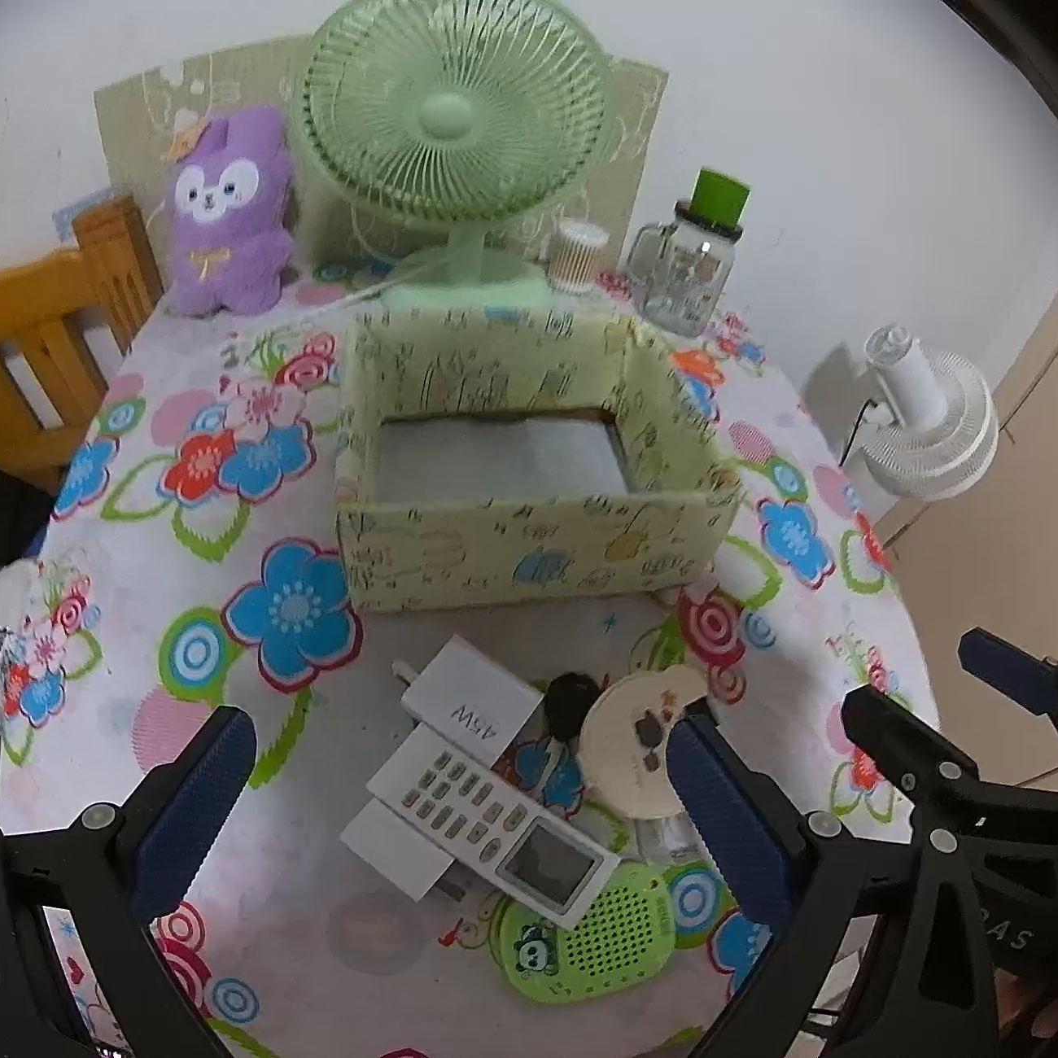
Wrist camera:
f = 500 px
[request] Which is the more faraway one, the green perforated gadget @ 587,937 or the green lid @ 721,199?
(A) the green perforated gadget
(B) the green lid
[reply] (B) the green lid
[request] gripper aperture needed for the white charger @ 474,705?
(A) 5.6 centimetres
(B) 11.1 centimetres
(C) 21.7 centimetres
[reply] (A) 5.6 centimetres
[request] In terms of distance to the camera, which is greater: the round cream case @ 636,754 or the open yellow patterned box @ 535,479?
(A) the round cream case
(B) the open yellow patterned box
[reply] (B) the open yellow patterned box
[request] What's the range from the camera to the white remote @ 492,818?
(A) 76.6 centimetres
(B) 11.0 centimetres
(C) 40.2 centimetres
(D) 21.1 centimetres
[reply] (D) 21.1 centimetres
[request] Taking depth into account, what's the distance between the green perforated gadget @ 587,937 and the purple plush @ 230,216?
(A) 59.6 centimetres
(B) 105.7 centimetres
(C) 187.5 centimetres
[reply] (A) 59.6 centimetres
